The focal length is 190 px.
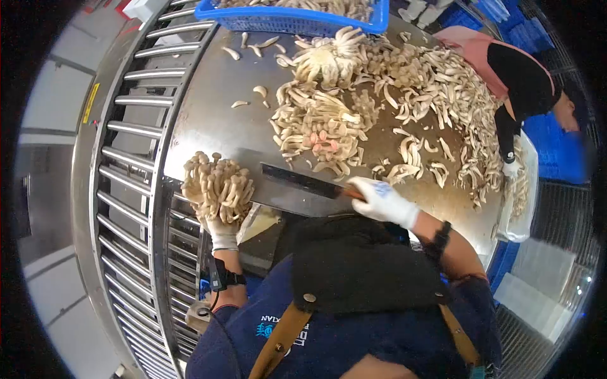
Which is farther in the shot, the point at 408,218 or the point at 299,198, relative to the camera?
the point at 299,198

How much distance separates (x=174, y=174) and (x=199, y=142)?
14.0 centimetres

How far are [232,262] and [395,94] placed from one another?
682 millimetres

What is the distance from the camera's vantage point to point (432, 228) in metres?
0.317

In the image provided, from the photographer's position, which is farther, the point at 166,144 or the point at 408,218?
the point at 166,144

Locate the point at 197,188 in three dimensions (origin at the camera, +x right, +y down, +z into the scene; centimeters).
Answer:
(-26.0, -1.7, 39.8)

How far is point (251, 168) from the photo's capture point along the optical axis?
1.801 ft

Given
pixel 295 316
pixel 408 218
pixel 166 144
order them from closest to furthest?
pixel 295 316
pixel 408 218
pixel 166 144

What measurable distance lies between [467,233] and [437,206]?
0.236 meters

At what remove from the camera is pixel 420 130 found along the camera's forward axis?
55.3cm

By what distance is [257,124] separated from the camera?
20.61 inches

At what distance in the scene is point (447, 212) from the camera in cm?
59.7

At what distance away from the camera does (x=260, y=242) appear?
4.657ft

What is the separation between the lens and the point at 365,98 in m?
0.477

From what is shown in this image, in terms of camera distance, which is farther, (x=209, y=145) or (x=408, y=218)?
(x=209, y=145)

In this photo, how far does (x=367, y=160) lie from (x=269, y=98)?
347 millimetres

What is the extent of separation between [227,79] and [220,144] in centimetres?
22.2

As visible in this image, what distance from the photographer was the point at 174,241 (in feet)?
4.516

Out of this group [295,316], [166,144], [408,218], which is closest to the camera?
[295,316]

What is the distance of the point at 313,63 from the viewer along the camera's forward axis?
413mm

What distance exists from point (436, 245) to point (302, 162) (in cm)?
40.1

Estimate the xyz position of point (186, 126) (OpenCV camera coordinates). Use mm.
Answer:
(-405, -229, 517)

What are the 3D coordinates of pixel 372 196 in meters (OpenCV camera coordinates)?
(0.125, 0.002, 0.373)
